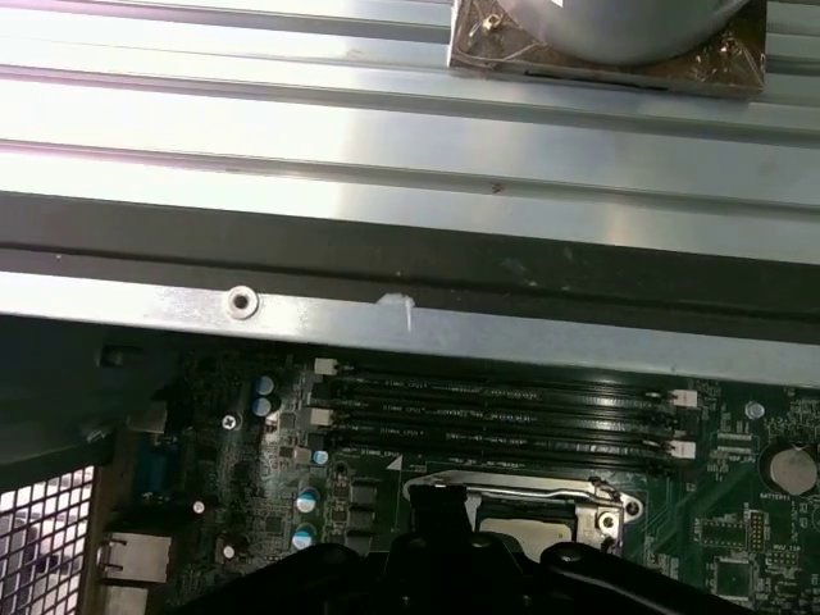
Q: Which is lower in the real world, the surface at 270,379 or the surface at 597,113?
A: the surface at 597,113
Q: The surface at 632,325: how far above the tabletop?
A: about 6.9 inches
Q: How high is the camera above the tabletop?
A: about 9.9 inches
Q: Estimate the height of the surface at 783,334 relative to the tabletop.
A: about 6.9 inches
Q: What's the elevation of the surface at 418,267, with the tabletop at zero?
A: about 7.0 inches
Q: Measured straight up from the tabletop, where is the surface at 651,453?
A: about 1.3 inches
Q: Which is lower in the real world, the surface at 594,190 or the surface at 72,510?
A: the surface at 594,190
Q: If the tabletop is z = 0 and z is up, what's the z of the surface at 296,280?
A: about 6.9 inches
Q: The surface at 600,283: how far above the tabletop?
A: about 7.0 inches
